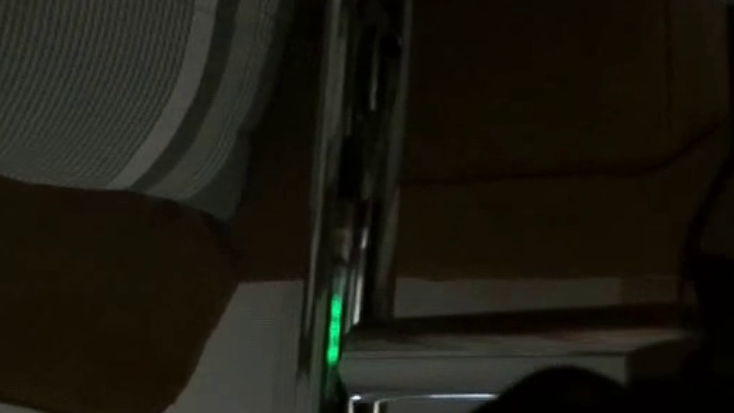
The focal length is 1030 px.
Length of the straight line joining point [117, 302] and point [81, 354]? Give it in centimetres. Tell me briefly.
The direct distance between point [117, 302] and point [81, 354] works out to 7.6 cm.
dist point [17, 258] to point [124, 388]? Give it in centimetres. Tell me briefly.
From point [17, 258] to point [124, 388] it is 22.8 cm.
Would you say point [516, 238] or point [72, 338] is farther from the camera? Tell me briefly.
Of point [516, 238] and point [72, 338], the one farther from the camera is point [72, 338].
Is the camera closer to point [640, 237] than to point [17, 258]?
yes
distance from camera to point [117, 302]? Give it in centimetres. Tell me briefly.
From the viewpoint of this photo, point [117, 302] is 118.3 cm away.
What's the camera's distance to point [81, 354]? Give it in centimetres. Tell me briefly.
The z-distance from the camera to point [81, 354] is 120.6 cm.
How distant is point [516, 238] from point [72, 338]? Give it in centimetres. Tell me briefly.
The 3D distance between point [72, 338] and point [516, 238] comes to 50.3 cm.
